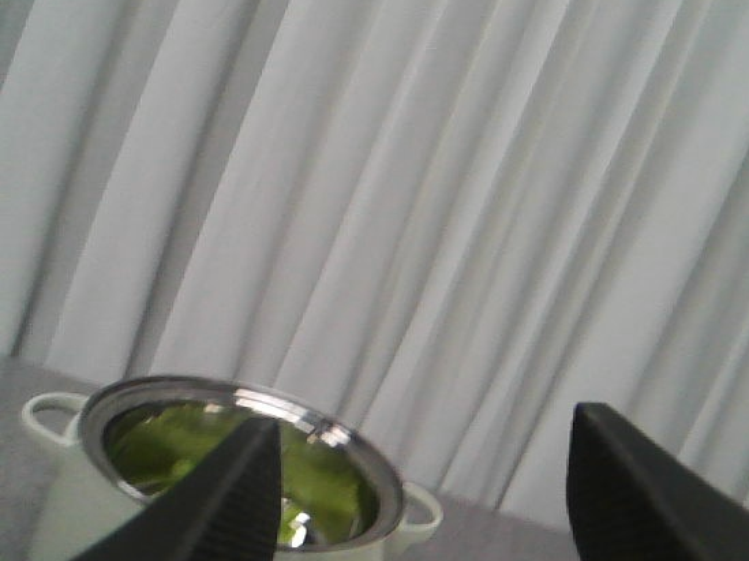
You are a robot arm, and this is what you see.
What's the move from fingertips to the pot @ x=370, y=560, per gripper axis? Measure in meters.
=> left by 0.028, down by 0.261, forward by 0.246
